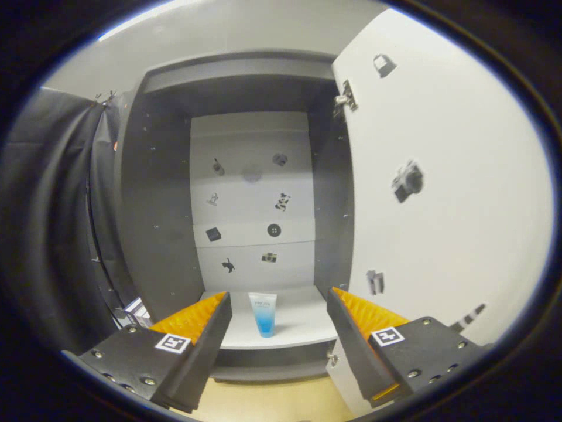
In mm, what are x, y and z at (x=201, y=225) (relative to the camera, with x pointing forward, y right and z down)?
(518, -228, 46)

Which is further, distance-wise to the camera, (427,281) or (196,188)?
(196,188)

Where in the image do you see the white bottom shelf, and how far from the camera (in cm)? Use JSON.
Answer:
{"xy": [302, 329], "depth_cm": 33.1}

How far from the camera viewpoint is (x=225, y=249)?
529 mm

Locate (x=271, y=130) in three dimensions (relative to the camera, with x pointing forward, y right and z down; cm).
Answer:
(52.2, -2.6, -27.3)

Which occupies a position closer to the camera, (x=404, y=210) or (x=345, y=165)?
(x=404, y=210)

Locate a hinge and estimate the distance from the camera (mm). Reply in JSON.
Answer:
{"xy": [347, 97], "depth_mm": 265}

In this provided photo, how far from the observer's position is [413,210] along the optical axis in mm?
176

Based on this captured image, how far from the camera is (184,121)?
0.447 m

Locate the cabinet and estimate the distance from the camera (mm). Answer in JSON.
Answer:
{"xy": [156, 193], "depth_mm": 318}

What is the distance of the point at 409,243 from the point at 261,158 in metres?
0.451

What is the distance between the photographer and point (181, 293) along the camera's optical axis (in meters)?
0.357

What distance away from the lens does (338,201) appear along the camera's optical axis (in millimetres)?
374

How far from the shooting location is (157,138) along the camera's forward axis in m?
0.310

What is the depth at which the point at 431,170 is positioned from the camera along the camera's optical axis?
14.2 centimetres

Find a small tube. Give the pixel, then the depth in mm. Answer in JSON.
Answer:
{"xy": [263, 314], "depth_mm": 299}

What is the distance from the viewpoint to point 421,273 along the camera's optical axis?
0.157 m

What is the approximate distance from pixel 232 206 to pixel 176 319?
452 millimetres

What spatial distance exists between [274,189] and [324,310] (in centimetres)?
39.1

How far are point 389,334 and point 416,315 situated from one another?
5.89 inches

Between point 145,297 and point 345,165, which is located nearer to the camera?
point 145,297
